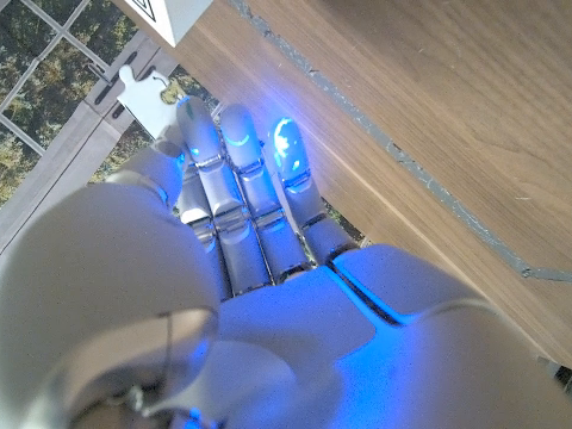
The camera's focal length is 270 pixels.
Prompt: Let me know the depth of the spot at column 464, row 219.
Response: 12.4 inches

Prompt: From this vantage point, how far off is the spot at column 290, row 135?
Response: 4.3 inches

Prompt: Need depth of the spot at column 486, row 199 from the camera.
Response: 10.6 inches

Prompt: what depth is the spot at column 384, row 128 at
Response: 11.0 inches

